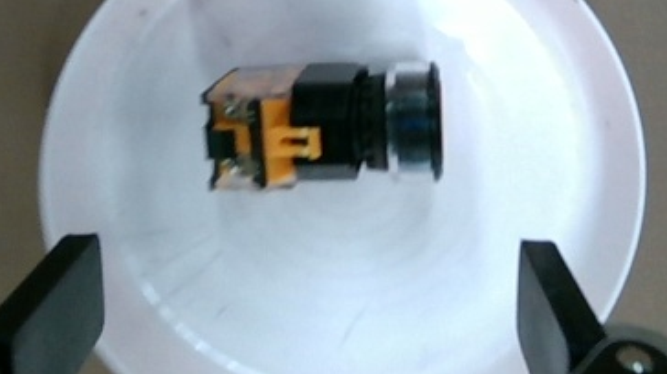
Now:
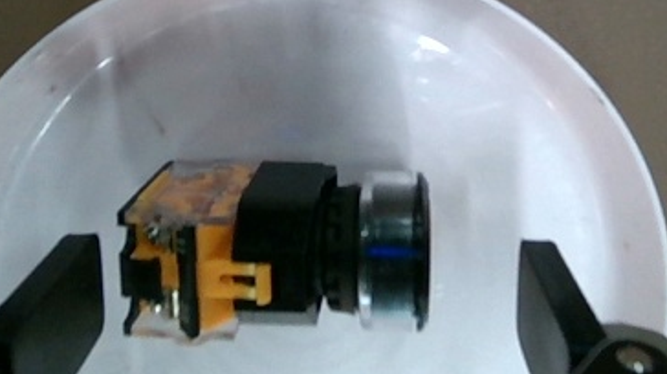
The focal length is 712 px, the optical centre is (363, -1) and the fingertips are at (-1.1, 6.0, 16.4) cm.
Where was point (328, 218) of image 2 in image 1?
[361, 95]
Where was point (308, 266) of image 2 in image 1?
[348, 131]
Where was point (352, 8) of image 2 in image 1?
out of view
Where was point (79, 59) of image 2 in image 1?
out of view
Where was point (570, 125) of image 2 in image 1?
[557, 28]
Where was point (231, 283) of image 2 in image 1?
[290, 144]
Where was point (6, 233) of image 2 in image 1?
[113, 126]
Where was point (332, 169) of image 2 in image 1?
[363, 66]
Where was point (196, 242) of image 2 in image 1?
[262, 114]
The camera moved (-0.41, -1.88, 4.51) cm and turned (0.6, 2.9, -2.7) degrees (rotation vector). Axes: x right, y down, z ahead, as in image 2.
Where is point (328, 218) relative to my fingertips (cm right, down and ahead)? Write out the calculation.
In image 1: (361, 95)
Lens distortion: small
With the camera's turn undone = (361, 95) rotated by (-0.6, -2.9, 2.7) degrees = (320, 102)
Parallax in y = 102 − 218 = -116 px
Pixels from centre = 102 − (-1) = 103 px
Depth = (focal length × move down − pixels from centre × move ahead) / parallax = (712 × (-1.88) − 103 × 4.51) / (-116) = (-1338.56 − 464.53) / (-116) = -1803.09 / (-116) = 15.5 cm
Right of the camera = (x − centre x) × depth / focal length = (328 − 363) × 15.5 / 712 = -0.8 cm
Down from the camera = (y − centre y) × depth / focal length = (218 − (-1)) × 15.5 / 712 = 4.8 cm
Offset = (right, down, depth) − fingertips = (-0.8, 4.8, 15.5) − (-1.1, 6.0, 16.4) = (0.3, -1.2, -0.9) cm
Between the fingers? maybe
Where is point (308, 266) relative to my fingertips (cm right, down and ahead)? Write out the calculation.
In image 1: (348, 131)
Lens distortion: small
With the camera's turn undone = (348, 131) rotated by (-0.6, -2.9, 2.7) degrees = (305, 137)
Parallax in y = 137 − 266 = -129 px
Pixels from centre = 137 − (-1) = 138 px
Depth = (focal length × move down − pixels from centre × move ahead) / parallax = (712 × (-1.88) − 138 × 4.51) / (-129) = (-1338.56 − 622.38) / (-129) = -1960.94 / (-129) = 15.2 cm
Right of the camera = (x − centre x) × depth / focal length = (308 − 363) × 15.2 / 712 = -1.2 cm
Down from the camera = (y − centre y) × depth / focal length = (266 − (-1)) × 15.2 / 712 = 5.7 cm
Offset = (right, down, depth) − fingertips = (-1.2, 5.7, 15.2) − (-1.1, 6.0, 16.4) = (-0.1, -0.3, -1.2) cm
Between the fingers? yes
